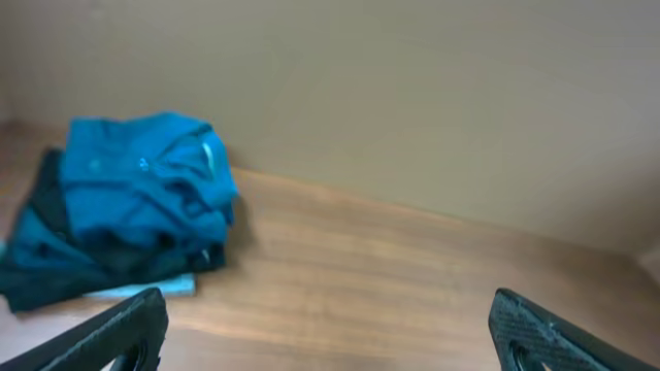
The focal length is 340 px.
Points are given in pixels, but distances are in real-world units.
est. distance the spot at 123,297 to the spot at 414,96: 0.579 m.
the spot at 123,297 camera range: 0.458 m.
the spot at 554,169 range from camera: 0.747 m.
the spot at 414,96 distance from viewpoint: 0.636 m.
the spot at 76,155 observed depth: 0.455 m.
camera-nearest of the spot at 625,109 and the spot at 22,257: The spot at 22,257.
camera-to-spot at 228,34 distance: 0.564 m.
